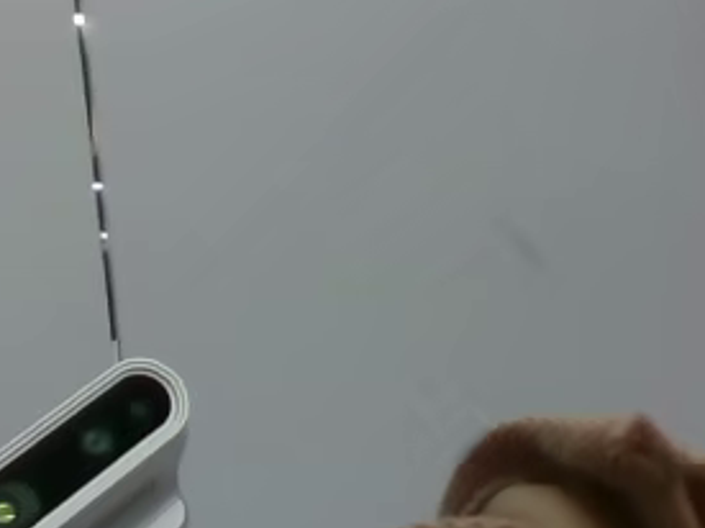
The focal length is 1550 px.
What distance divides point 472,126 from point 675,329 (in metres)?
0.168

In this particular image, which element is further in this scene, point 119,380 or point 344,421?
point 344,421

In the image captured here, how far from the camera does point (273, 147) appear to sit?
0.868 m

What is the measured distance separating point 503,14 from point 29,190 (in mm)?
295

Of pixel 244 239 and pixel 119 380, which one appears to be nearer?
pixel 119 380

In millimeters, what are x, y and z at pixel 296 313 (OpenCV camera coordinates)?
(-31, 28, 857)

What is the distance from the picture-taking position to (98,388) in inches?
14.77

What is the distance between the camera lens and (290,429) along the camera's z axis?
84.7 cm

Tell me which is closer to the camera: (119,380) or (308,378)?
(119,380)

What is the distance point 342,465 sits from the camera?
0.851 m

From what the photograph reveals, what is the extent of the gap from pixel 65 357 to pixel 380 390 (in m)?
0.174

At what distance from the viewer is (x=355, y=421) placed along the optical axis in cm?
85.6

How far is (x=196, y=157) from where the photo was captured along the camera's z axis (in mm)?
856

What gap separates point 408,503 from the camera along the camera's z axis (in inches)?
33.76

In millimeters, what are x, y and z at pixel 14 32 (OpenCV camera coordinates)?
(-184, -126, 842)

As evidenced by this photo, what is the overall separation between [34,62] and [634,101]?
0.350 meters

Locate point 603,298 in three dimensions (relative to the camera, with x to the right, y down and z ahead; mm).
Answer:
(146, 20, 902)

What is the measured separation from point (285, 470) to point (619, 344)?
0.688ft

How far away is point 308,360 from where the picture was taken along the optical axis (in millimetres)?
855

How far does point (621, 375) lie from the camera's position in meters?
0.898

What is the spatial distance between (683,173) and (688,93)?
49mm
